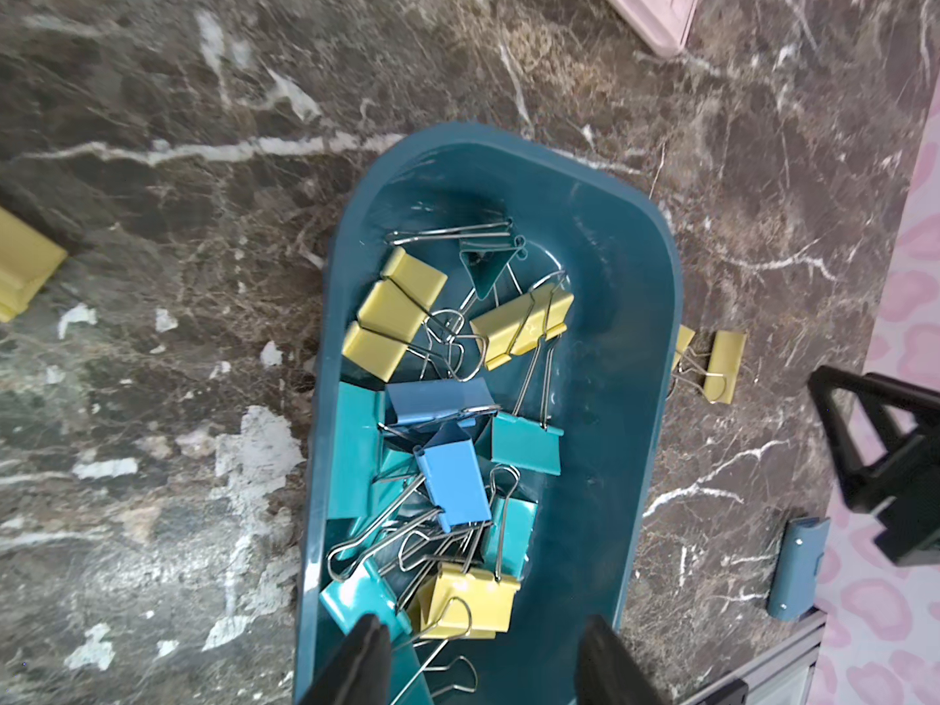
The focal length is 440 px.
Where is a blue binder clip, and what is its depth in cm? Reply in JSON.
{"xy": [446, 458], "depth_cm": 20.8}
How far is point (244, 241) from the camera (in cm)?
17.1
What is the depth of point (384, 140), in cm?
19.1
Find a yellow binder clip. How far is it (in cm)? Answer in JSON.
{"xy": [528, 318], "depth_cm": 22.1}
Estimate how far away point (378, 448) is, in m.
0.19
